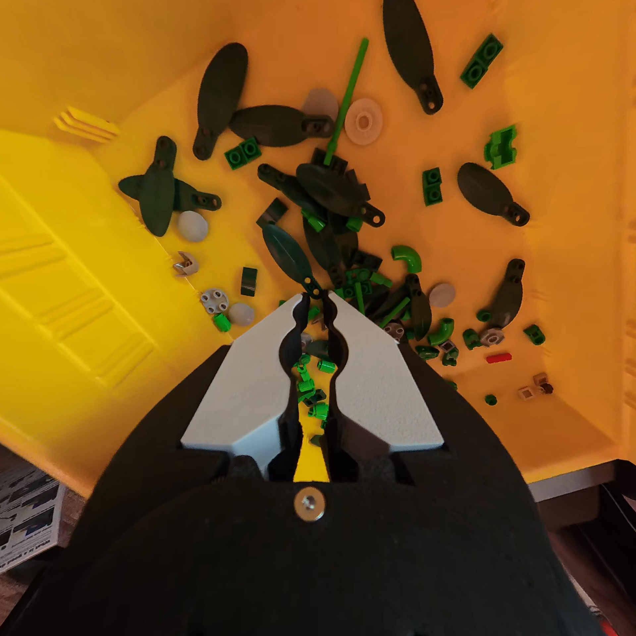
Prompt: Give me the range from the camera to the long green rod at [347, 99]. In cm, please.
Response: 11.7 cm.

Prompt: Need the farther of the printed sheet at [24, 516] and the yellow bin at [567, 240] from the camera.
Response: The printed sheet.

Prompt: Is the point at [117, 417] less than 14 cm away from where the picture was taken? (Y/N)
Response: Y.

